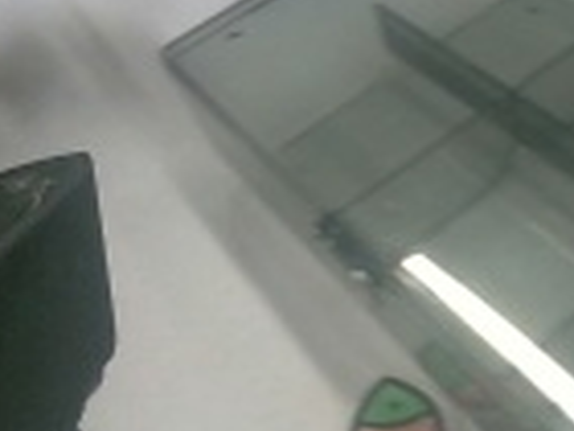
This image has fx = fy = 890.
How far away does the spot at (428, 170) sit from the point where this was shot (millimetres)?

211

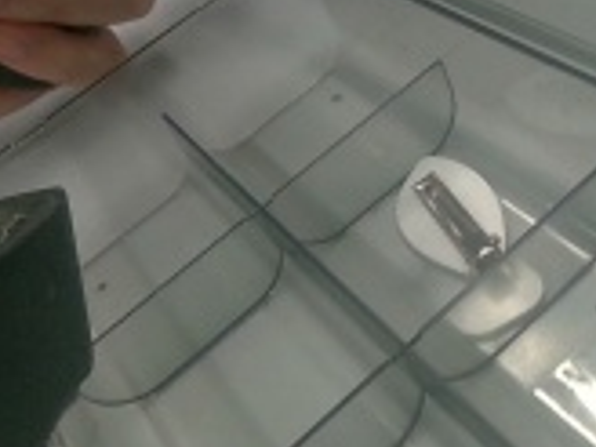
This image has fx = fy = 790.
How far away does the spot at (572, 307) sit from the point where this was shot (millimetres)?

165

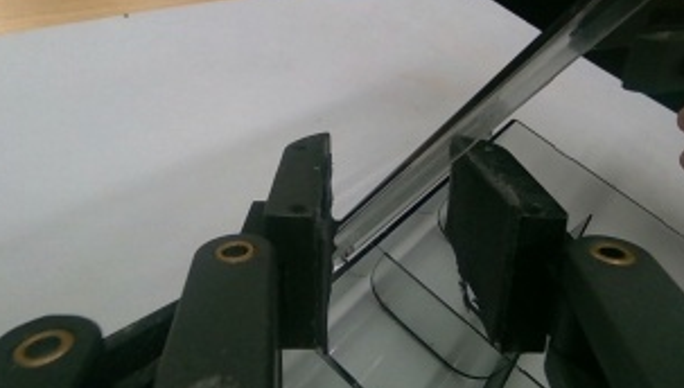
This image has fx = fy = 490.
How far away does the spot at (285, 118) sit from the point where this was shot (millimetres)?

267

